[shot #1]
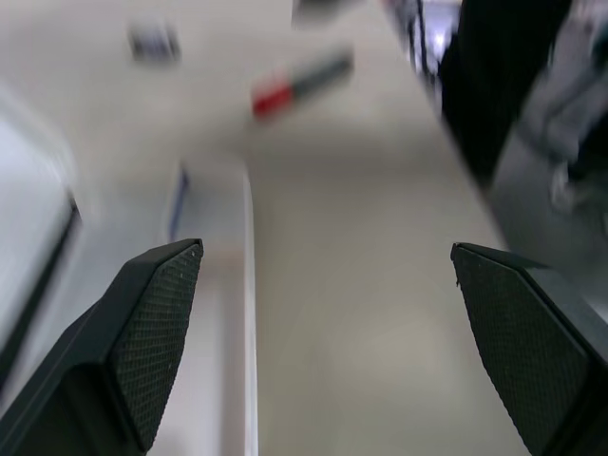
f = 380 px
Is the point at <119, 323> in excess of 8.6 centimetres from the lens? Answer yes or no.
no

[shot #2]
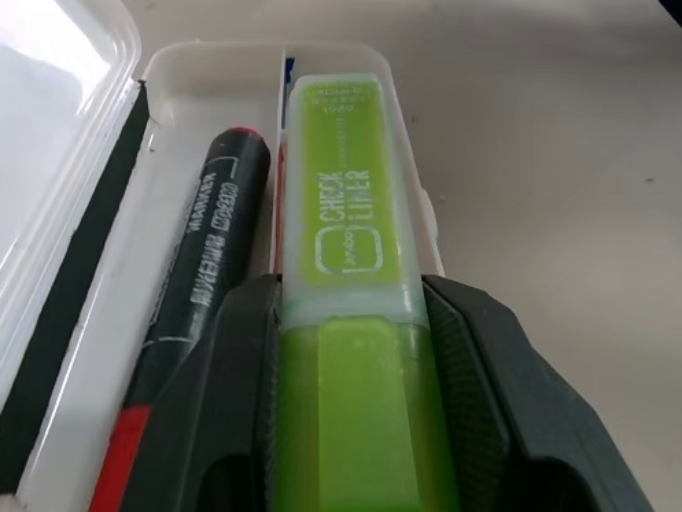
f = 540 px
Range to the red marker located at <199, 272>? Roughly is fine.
12 centimetres

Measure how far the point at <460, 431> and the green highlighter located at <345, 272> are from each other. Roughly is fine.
3 centimetres

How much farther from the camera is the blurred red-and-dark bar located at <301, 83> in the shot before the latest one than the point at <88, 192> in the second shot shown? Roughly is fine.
16 centimetres

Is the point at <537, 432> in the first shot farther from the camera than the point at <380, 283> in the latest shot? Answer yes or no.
no

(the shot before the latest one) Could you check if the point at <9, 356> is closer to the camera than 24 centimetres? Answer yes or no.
yes

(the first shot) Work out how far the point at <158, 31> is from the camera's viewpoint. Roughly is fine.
37 centimetres

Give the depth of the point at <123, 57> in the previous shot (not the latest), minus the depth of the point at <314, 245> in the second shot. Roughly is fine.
23 centimetres

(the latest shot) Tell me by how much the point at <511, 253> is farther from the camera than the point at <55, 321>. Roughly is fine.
3 centimetres

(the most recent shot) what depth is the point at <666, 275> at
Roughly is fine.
15 centimetres

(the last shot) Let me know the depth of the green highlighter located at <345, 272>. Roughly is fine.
9 centimetres

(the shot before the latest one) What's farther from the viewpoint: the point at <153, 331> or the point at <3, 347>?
the point at <3, 347>

